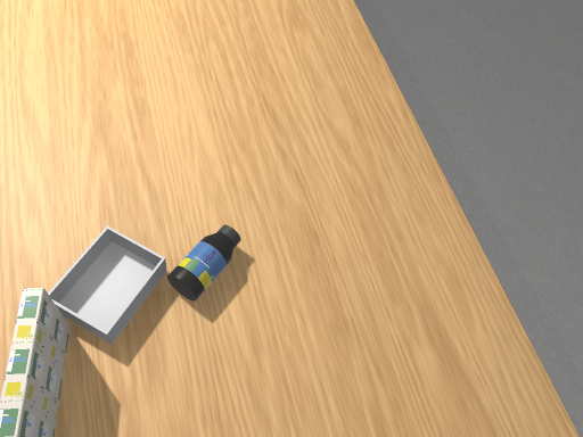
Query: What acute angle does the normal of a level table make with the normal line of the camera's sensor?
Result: 32°
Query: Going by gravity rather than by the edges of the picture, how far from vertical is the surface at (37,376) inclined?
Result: 0°
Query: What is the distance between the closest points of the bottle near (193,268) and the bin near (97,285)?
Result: 1.2 centimetres
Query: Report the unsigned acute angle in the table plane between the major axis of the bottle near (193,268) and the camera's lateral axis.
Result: 56°
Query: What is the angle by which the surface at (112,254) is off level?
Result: 0°
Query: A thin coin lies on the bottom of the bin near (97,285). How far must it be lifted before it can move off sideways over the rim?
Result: 3.3 centimetres
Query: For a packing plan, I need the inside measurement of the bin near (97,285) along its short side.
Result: 7.7 centimetres
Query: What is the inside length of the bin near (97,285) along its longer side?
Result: 10.3 centimetres
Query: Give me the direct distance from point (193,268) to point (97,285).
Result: 12.1 centimetres
